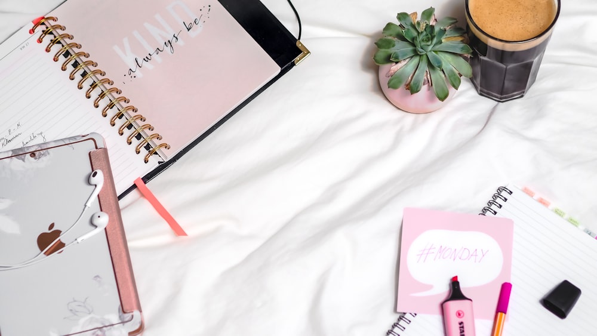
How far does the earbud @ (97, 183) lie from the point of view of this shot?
about 0.697 m

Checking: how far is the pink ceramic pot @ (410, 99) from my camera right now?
about 0.722 m

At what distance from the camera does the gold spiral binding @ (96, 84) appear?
about 0.737 m

